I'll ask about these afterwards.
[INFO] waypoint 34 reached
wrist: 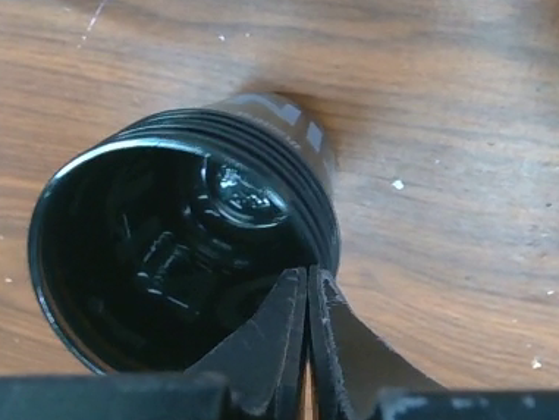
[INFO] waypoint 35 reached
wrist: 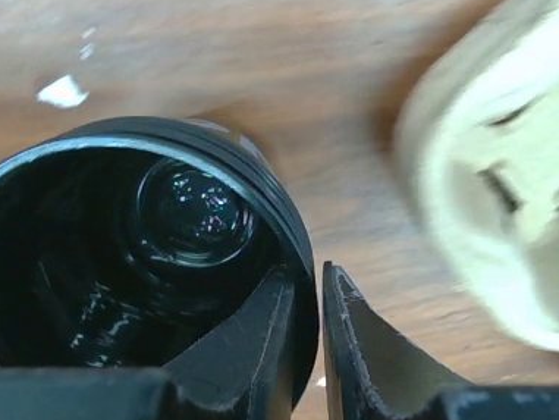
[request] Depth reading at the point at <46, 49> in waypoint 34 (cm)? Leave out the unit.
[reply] 28.4
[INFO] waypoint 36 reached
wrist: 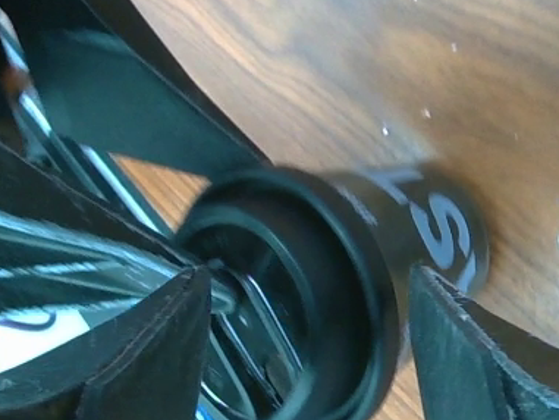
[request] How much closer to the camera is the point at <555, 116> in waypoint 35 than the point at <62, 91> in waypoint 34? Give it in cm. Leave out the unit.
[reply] 9.0
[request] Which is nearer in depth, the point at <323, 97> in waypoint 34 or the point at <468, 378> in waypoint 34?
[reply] point at <323, 97> in waypoint 34
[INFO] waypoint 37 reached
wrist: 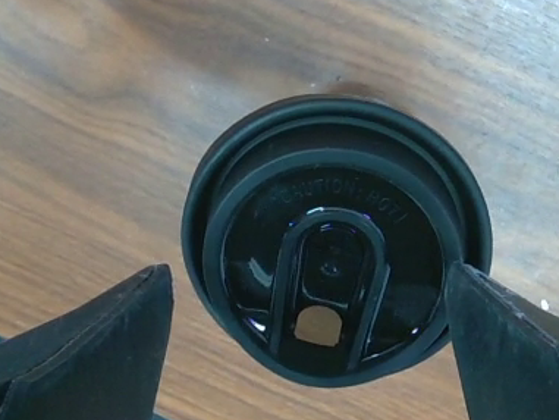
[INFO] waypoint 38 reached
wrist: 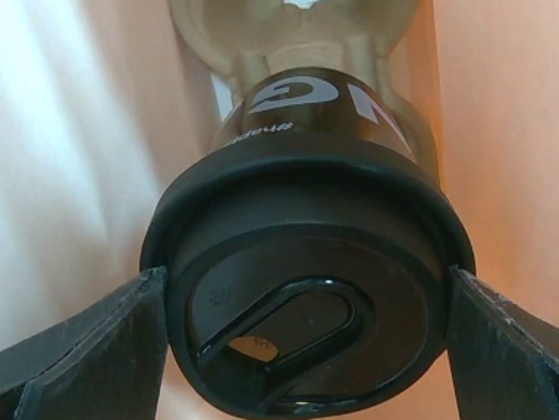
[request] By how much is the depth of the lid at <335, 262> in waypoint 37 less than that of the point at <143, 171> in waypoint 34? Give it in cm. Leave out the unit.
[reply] 5.2
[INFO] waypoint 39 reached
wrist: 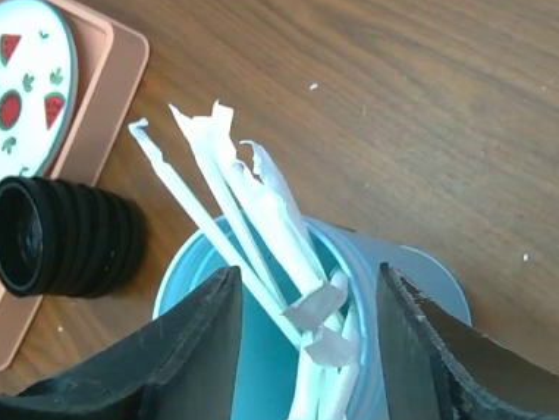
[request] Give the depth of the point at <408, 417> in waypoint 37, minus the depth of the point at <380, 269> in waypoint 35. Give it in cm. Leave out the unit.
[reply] 4.0
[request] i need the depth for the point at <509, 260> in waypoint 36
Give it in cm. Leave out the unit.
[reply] 21.9
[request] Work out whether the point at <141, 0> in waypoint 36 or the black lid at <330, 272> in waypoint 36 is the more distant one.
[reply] point at <141, 0> in waypoint 36
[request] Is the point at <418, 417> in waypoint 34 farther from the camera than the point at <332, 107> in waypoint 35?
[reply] no
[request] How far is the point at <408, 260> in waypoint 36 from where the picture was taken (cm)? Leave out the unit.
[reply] 17.1
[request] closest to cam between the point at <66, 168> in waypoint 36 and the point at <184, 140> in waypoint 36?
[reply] point at <184, 140> in waypoint 36
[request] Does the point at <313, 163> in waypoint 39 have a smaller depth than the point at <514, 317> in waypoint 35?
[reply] no
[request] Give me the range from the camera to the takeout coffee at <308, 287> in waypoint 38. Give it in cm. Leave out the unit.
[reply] 13.6
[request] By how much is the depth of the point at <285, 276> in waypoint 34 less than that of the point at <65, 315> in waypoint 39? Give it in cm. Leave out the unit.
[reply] 38.6
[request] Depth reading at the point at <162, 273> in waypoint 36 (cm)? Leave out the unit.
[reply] 15.8
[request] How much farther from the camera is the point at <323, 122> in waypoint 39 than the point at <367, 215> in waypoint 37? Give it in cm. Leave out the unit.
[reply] 26.5
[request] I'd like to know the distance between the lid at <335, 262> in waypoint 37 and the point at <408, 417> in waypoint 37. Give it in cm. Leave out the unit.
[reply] 17.7
